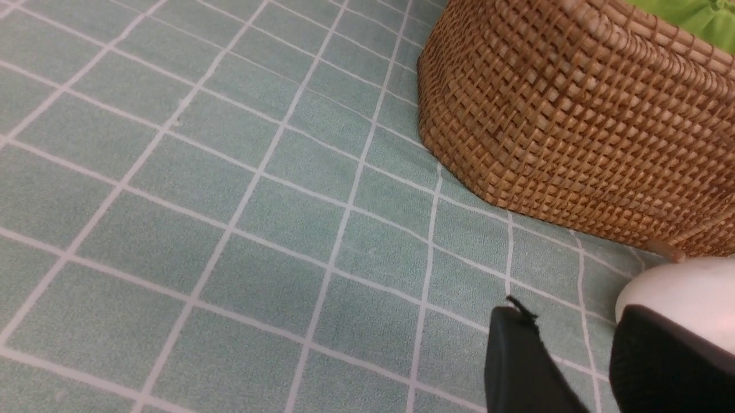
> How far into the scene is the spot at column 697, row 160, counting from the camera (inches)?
Approximately 11.3in.
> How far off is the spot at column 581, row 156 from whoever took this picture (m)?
About 0.287m from the camera.
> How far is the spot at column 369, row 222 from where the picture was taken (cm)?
I'd estimate 26.8cm.
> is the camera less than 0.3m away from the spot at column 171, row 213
yes
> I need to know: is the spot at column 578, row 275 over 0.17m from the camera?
yes
